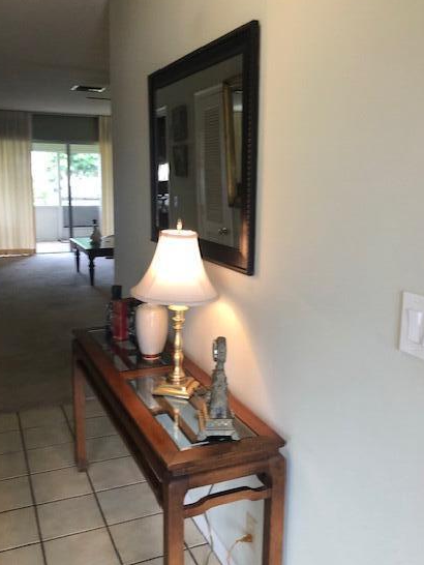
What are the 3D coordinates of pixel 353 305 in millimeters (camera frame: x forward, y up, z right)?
(1157, -51, 314)

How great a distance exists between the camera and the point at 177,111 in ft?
6.58

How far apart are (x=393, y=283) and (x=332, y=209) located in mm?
243

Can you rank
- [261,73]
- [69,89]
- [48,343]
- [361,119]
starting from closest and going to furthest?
1. [361,119]
2. [261,73]
3. [48,343]
4. [69,89]

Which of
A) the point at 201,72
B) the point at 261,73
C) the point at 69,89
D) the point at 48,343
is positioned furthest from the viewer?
the point at 69,89

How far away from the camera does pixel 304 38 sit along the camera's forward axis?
1.24 metres

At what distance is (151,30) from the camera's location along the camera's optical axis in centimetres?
222

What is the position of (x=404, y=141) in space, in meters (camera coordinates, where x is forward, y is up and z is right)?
(0.98, 0.27, 0.37)

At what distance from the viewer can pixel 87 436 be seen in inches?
111

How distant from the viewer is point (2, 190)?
28.3 feet

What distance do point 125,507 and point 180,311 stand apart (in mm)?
1065

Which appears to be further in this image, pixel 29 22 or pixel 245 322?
pixel 29 22

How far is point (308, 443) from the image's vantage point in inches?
53.1

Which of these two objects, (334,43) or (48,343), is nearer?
(334,43)

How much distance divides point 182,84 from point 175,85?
3.0 inches

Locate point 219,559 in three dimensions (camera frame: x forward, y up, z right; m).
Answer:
(1.91, -1.01, 0.03)

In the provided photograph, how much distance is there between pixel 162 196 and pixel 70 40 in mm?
2275

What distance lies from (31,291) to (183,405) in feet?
16.6

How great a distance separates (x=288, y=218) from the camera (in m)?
1.37

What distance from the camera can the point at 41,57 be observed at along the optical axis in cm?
440

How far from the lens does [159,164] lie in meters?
2.23

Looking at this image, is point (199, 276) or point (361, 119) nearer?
point (361, 119)

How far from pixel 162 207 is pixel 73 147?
7592 mm
